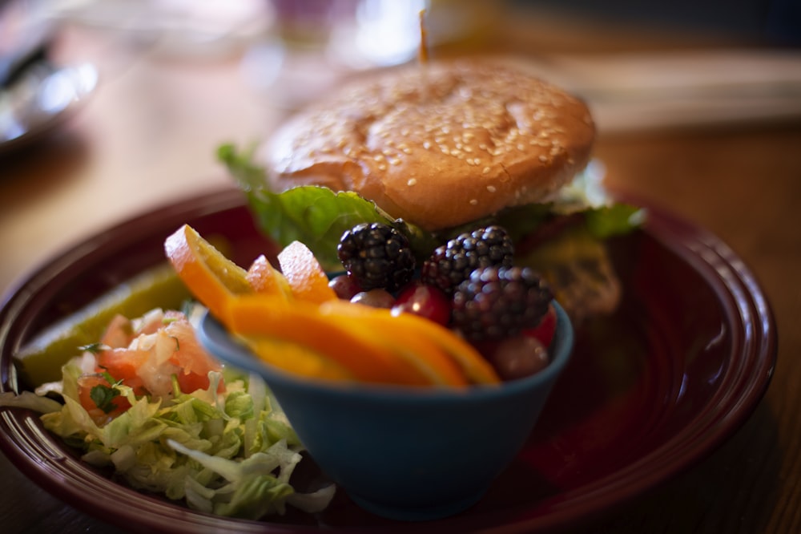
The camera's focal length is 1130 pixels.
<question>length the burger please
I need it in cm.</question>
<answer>14.3 cm.</answer>
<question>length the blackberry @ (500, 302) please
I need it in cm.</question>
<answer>2.6 cm.</answer>
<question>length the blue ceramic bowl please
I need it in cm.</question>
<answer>8.6 cm.</answer>
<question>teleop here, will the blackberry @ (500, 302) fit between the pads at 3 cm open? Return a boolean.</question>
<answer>True</answer>
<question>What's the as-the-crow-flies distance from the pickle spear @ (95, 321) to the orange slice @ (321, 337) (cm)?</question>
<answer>13.4 cm.</answer>
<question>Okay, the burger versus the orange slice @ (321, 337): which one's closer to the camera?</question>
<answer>The orange slice.</answer>
